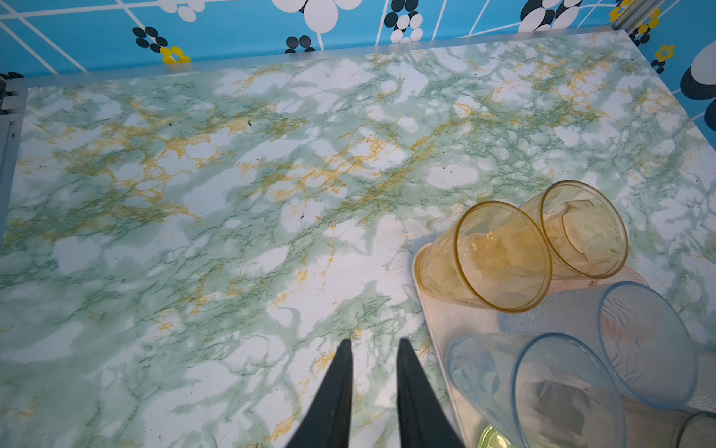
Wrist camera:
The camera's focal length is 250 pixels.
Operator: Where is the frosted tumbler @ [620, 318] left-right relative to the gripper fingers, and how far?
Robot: 23.7 cm to the right
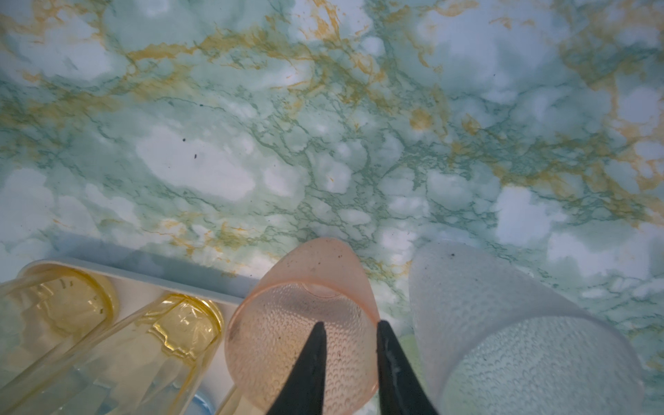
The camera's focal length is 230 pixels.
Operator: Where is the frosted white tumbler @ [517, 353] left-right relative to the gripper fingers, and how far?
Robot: 5.9 cm to the right
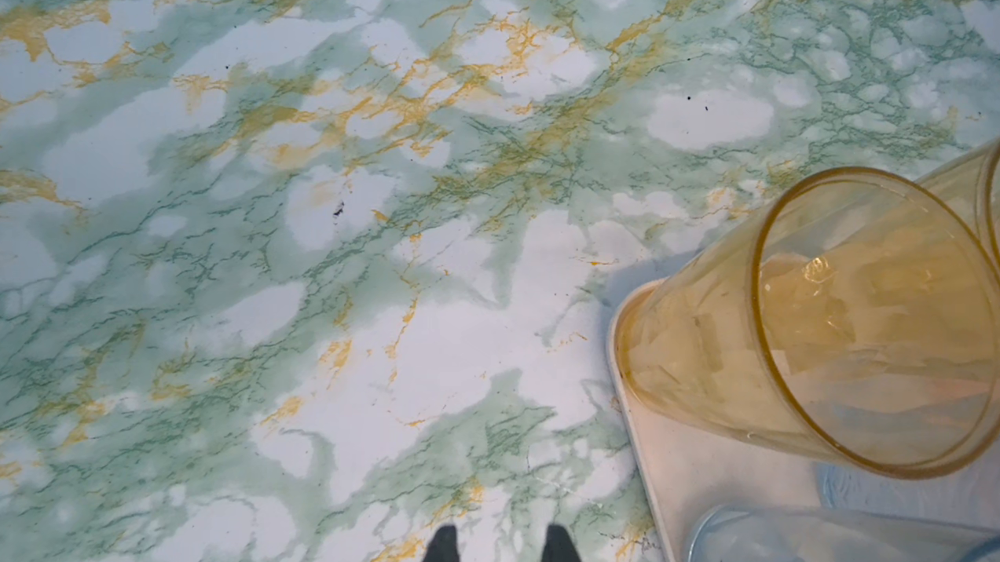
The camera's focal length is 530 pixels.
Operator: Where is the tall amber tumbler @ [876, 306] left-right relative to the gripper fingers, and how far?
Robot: 14.1 cm to the right
